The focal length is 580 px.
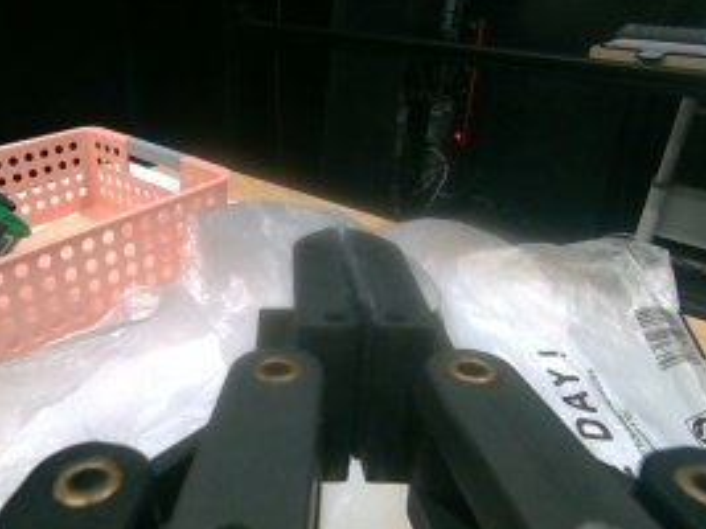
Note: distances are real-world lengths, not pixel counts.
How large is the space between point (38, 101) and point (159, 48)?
13.88 inches

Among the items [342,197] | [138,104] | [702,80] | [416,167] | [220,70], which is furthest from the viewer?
[416,167]

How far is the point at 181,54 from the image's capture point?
4.715 feet

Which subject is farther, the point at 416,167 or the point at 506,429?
the point at 416,167

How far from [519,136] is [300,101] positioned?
86.1cm

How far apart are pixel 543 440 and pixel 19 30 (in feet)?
4.320

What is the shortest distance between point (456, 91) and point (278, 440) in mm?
2227

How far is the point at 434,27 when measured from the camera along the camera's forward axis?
2109 mm

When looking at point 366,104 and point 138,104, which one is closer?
point 138,104

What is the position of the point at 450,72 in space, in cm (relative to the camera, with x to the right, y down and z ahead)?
(34.8, -69.3, 211.5)

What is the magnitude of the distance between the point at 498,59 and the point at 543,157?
1013 millimetres

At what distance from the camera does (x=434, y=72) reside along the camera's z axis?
2057mm

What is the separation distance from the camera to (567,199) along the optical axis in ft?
6.575

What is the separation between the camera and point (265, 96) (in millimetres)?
1667

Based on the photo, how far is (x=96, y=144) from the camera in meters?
0.542

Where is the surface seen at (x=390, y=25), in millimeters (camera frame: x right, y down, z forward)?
(102, -680, 1645)

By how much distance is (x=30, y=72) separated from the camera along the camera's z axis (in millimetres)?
1117

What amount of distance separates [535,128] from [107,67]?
140.6 centimetres

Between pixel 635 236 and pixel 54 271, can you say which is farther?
pixel 635 236

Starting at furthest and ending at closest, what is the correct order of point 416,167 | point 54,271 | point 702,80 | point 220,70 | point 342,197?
point 416,167 → point 342,197 → point 220,70 → point 702,80 → point 54,271

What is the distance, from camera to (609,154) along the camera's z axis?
1.833 m

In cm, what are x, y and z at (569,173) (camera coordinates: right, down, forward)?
(71.0, -30.2, 197.4)

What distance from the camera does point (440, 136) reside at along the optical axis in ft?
6.996
